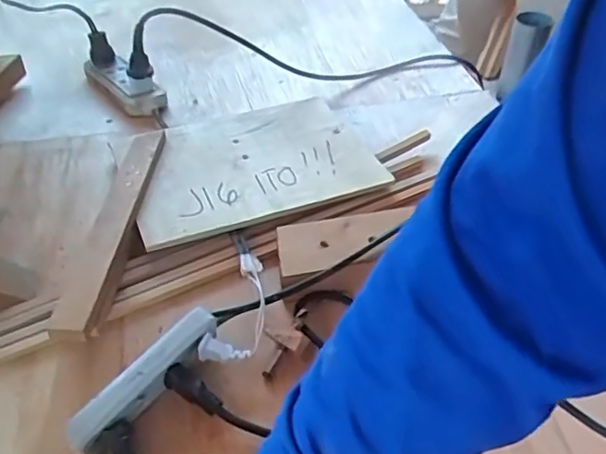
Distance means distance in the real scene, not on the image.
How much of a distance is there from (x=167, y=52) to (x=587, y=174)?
0.803m

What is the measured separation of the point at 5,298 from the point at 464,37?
4.398 ft

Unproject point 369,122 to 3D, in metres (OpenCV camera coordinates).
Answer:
(0.088, -0.139, 0.785)

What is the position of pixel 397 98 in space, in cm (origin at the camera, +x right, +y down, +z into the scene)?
(13.3, -18.1, 82.9)

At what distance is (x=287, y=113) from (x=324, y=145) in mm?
87

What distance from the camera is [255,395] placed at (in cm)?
48.9

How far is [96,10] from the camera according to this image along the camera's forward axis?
3.683 feet

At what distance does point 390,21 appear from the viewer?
3.262 feet

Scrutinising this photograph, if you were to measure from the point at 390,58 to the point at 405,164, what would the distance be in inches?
10.30

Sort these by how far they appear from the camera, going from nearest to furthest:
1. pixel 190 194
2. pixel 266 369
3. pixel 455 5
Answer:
pixel 266 369 → pixel 190 194 → pixel 455 5

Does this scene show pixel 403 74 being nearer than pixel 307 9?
Yes

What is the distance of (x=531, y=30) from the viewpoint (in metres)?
0.771

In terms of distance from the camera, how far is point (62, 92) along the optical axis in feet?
2.687

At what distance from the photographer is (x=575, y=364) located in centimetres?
24.8

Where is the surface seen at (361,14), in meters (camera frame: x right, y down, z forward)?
(0.104, -0.377, 1.045)

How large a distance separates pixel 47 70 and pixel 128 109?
0.595 feet

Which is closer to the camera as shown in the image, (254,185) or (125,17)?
(254,185)

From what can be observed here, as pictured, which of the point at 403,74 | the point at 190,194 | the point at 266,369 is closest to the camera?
the point at 266,369

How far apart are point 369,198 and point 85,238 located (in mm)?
303

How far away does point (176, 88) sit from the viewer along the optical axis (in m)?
0.864

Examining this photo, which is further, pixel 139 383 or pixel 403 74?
pixel 403 74

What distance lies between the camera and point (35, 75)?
33.16 inches

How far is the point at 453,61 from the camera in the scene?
904mm
